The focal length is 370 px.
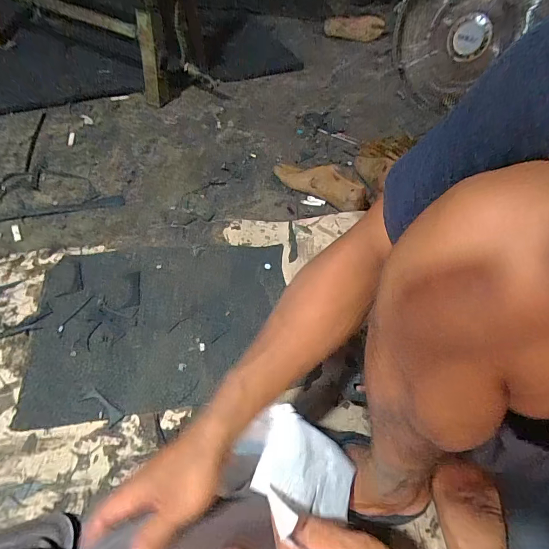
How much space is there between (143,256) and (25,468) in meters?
0.347

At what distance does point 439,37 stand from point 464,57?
92mm

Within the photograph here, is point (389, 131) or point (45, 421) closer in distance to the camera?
point (45, 421)

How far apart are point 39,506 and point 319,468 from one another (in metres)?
0.353

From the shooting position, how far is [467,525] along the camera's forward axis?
432mm

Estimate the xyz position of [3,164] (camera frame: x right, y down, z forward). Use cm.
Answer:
(-57.5, -23.3, 77.8)

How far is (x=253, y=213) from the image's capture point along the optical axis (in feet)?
2.592

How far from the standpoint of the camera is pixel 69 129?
2.846ft

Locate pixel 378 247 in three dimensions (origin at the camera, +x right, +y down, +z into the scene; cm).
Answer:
(9.7, -2.5, 34.3)

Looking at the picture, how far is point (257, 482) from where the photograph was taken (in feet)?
1.097

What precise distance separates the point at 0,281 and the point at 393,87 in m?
1.252

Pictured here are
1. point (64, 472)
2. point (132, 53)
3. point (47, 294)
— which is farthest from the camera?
point (132, 53)

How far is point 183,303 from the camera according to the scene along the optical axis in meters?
0.623

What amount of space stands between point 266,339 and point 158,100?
0.875 m

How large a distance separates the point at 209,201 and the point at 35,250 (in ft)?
1.090

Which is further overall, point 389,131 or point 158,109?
point 389,131

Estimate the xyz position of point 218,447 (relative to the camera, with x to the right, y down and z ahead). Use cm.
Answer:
(-5.1, 15.5, 32.8)

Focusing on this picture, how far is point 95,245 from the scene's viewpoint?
26.75 inches

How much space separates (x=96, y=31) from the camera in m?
0.890

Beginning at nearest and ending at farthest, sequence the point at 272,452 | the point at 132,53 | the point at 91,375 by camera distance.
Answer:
the point at 272,452 < the point at 91,375 < the point at 132,53

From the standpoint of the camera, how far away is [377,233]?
1.124ft

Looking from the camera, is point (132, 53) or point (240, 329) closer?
point (240, 329)

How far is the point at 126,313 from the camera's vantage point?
0.600 meters
